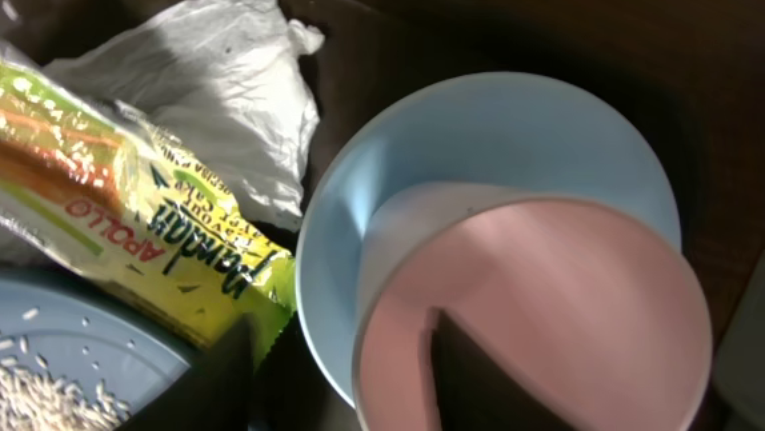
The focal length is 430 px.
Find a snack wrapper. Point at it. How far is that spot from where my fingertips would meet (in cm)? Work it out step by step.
Where the fingertips would meet: pixel (333, 348), depth ~ 9.5 cm
Snack wrapper: pixel (55, 159), depth ~ 13.2 cm
Ahead = object depth - fingertip depth = 13.2 - 9.5 = 3.7 cm
Right of the fingertips ~ -8.6 cm
Down from the fingertips ~ -4.4 cm
Distance = sqrt(ahead**2 + right**2 + down**2) = sqrt(3.7**2 + (-8.6)**2 + (-4.4)**2) = 10.3 cm
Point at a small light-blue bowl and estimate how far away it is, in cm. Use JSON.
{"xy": [515, 130], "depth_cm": 12.7}
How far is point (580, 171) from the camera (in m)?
0.13
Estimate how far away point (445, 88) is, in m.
0.12
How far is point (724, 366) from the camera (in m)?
0.19
